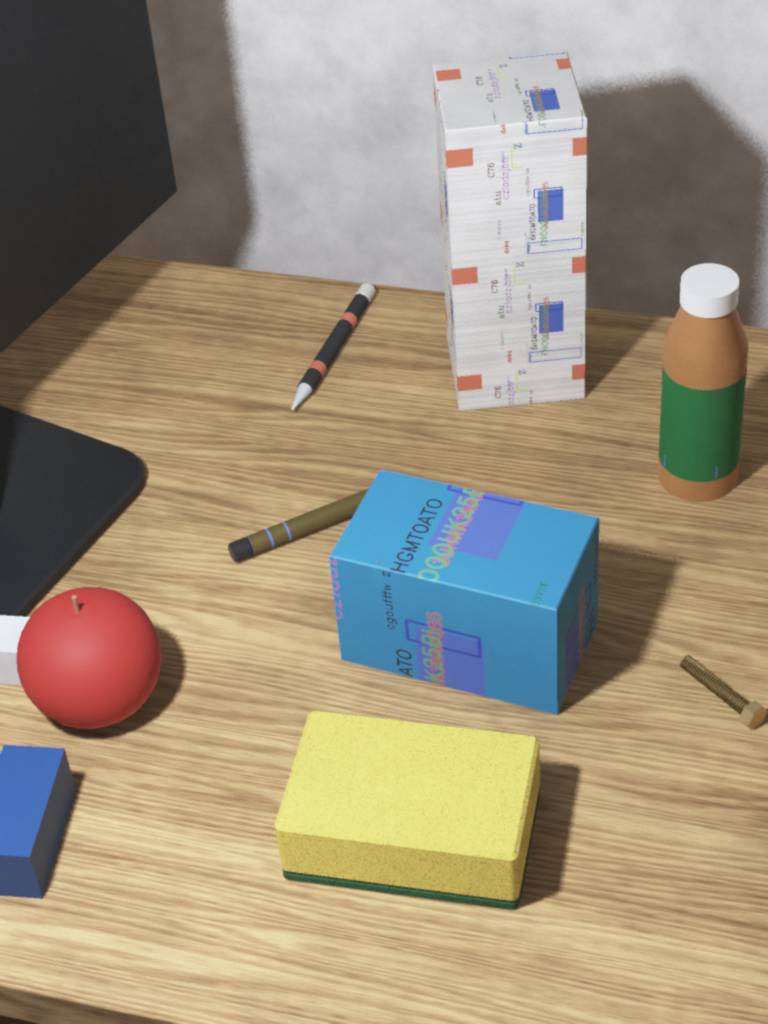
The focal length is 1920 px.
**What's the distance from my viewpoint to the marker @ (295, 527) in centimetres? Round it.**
107 centimeters.

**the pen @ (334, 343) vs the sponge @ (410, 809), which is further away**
The pen.

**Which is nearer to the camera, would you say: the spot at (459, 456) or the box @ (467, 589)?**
The box @ (467, 589).

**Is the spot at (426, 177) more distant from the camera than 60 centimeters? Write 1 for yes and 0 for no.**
1

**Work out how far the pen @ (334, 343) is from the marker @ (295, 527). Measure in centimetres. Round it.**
17 centimeters.

